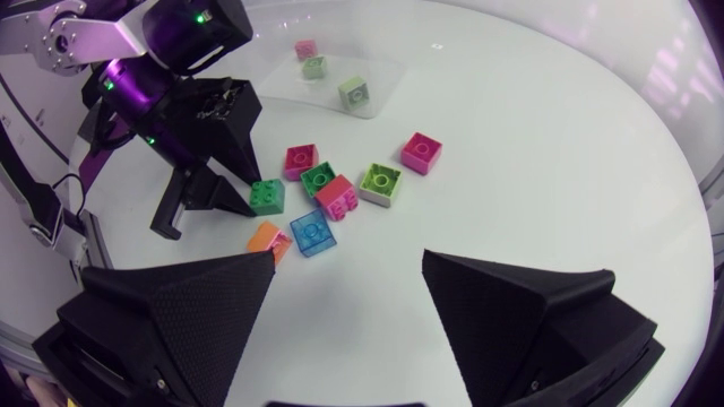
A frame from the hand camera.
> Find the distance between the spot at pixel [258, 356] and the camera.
Approximately 18.8cm.
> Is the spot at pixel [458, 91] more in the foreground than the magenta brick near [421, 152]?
no
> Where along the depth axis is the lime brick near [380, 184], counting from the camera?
Close to 24.8cm.
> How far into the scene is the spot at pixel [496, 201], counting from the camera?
That's 23.0cm.
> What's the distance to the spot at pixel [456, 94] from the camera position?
The depth is 31.6cm.
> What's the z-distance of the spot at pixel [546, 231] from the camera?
20.3cm from the camera.
